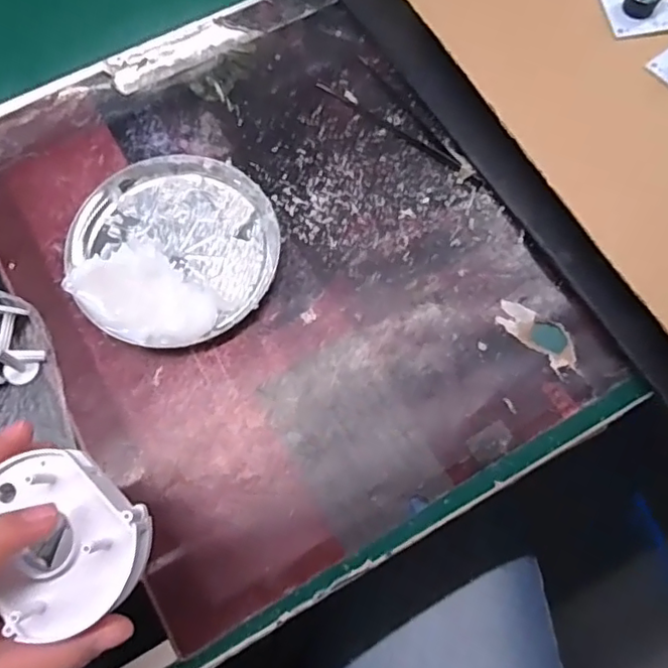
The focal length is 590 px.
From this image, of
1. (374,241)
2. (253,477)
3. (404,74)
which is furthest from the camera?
(404,74)

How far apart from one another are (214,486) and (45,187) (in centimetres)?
22.5

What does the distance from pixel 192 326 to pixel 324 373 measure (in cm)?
8.2

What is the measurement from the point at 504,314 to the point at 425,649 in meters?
0.27

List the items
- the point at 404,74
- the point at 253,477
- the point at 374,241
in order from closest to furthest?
the point at 253,477, the point at 374,241, the point at 404,74

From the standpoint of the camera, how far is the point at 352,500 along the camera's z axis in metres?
0.32

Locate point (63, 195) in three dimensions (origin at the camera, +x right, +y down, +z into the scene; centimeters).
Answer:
(-17.7, -9.0, 38.5)

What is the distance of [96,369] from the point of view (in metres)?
0.35

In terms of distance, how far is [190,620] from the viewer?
0.30 meters

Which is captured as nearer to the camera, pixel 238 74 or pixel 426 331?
pixel 426 331

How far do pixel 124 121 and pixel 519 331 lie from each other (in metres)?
0.30

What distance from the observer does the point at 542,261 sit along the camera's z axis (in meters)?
0.37

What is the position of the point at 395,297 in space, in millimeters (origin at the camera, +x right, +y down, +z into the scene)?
(38, -22, 363)

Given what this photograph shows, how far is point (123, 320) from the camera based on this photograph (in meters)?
0.34

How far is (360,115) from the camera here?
410 millimetres

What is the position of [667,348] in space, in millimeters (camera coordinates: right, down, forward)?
(184, 8, 330)

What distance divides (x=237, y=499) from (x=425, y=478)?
10.5 cm

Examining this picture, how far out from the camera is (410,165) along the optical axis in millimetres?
397

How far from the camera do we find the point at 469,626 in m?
0.45

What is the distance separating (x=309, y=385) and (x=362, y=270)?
0.264 ft

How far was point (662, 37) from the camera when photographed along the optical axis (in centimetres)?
39.4

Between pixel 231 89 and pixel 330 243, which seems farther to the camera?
pixel 231 89

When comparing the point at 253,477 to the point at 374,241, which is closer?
the point at 253,477
